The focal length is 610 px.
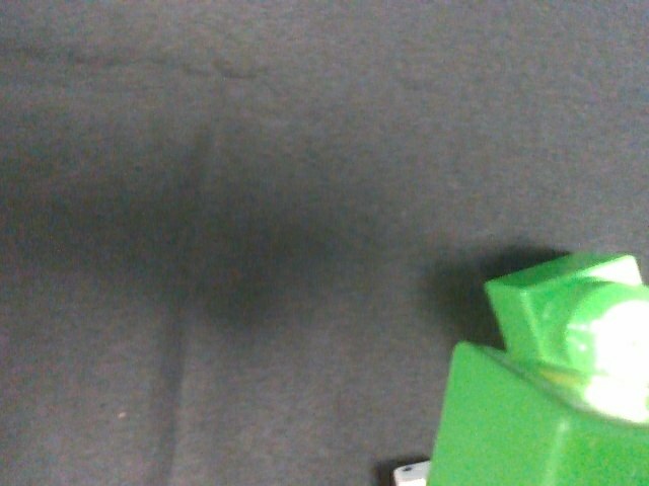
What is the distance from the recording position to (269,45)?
0.20 metres

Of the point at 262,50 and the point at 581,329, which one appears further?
the point at 262,50

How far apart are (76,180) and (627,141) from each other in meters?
0.18

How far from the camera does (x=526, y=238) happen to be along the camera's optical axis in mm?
203

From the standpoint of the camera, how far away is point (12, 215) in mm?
205

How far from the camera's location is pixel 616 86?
20.2cm

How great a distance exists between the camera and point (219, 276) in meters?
0.20

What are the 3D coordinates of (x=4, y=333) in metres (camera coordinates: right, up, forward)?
(-0.106, -0.030, 0.205)

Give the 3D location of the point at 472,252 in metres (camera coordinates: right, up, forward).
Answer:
(0.048, -0.003, 0.203)

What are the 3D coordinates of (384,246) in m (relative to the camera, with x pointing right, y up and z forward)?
(0.020, -0.001, 0.203)

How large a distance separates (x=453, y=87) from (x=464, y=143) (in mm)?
19

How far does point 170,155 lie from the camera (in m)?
0.20

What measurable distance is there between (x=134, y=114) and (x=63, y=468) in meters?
0.12

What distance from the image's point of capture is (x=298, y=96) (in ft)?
0.67

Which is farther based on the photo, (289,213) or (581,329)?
(289,213)

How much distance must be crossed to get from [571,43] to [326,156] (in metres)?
0.09

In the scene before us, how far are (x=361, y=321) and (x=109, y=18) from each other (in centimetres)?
13.0

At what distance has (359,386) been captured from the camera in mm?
203

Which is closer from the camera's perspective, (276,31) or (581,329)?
(581,329)

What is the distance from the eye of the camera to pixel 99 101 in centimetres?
20.4

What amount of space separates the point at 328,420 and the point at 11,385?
10.5 centimetres
